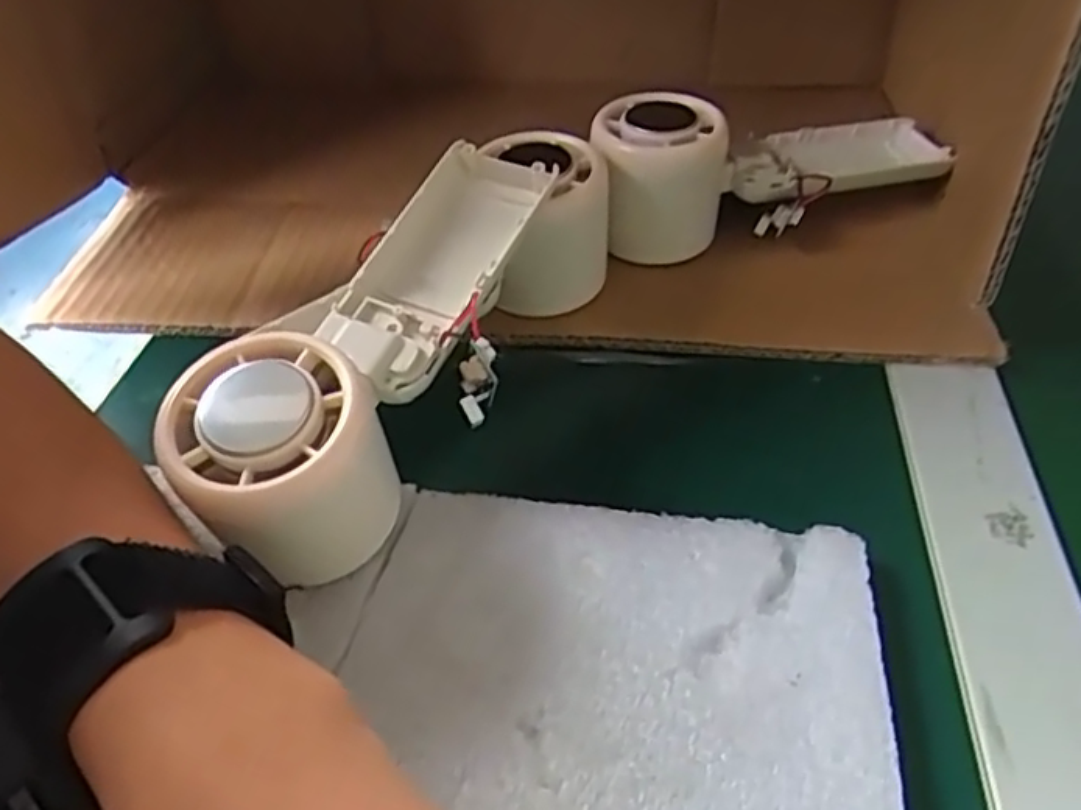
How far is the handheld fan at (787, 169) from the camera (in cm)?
39.4
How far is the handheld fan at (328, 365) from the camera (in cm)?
28.3
